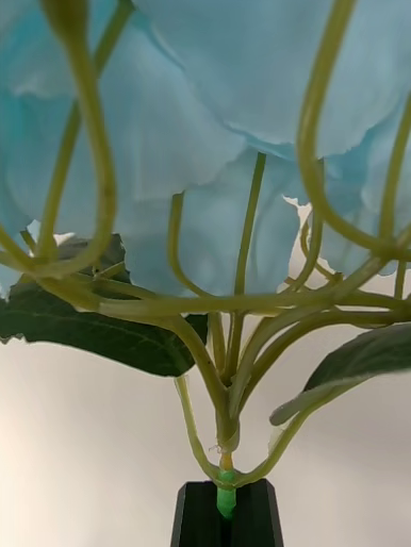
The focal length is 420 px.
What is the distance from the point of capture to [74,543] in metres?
0.316

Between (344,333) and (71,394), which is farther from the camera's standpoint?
(71,394)

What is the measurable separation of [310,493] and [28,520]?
25.8cm

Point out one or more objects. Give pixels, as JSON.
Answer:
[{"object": "blue flower", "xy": [245, 81]}]

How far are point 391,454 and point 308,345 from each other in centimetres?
6.4

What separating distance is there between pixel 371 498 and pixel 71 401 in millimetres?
210

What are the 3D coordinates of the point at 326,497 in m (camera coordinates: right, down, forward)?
(0.063, 0.116, 0.211)

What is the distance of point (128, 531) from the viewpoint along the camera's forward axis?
0.937ft

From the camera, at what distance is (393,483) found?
193 mm

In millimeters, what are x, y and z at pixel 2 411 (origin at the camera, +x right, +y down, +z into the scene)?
(-171, 117, 353)

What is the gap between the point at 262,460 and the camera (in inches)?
9.01

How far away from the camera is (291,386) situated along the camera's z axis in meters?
0.217

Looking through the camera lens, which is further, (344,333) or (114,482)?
(114,482)

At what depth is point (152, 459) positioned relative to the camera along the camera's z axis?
27.0 centimetres

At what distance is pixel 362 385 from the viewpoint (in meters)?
0.199

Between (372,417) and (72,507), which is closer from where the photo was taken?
(372,417)

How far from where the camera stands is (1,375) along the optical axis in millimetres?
351

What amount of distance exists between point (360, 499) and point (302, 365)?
0.235 ft
